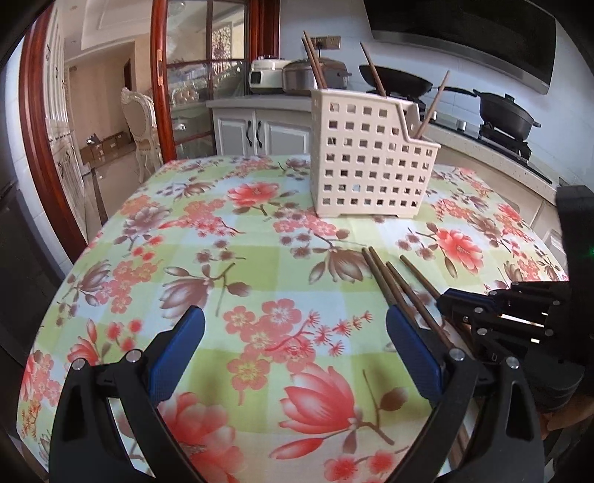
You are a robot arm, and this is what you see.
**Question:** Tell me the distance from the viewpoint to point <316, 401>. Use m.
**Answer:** About 0.122 m

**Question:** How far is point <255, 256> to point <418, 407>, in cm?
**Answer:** About 19.5 cm

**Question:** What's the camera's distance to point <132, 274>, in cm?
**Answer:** About 19.7 cm

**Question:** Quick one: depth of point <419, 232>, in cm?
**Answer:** About 26.1 cm

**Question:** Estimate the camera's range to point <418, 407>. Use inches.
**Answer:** About 4.3 in

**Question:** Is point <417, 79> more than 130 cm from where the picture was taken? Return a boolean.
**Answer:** False

